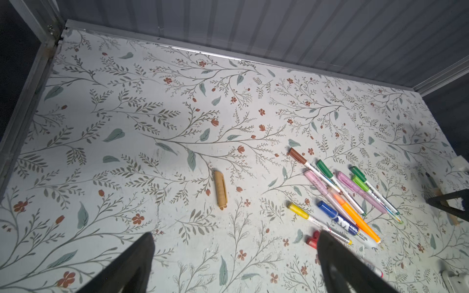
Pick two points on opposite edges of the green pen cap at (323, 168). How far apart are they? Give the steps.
True size ≈ 4.4 cm
Edge pixels: (317, 161), (331, 177)
Apparent size = sqrt((331 - 317)^2 + (177 - 161)^2) = 21 px
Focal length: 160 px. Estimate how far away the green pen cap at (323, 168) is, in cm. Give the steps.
Depth = focal length * true size / apparent size = 160 * 4.4 / 21 = 33.5 cm
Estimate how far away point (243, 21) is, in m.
0.393
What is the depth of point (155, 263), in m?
0.229
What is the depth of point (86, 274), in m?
0.205
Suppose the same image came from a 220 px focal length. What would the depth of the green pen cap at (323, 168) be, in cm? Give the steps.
Depth = focal length * true size / apparent size = 220 * 4.4 / 21 = 46.1 cm
